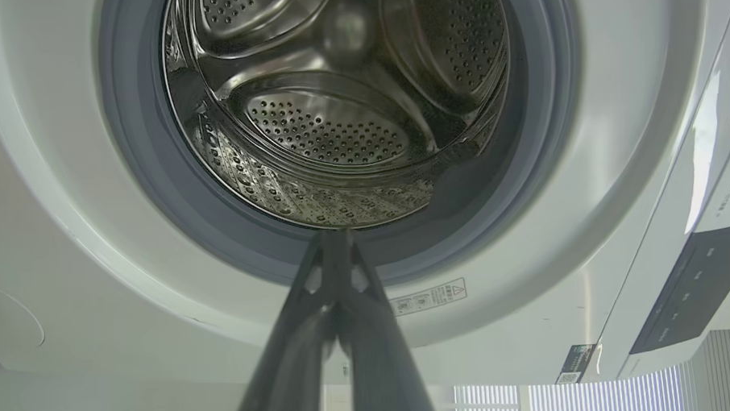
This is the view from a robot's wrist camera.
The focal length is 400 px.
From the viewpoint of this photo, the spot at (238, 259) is 371 millimeters away.
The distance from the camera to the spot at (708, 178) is 307 millimeters.
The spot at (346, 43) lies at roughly 638 millimeters from the camera.
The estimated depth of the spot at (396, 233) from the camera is 405 millimeters.
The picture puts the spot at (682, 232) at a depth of 333 millimeters.
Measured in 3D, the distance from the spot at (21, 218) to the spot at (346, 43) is 493 millimeters.
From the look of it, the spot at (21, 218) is 329 millimeters from the camera.
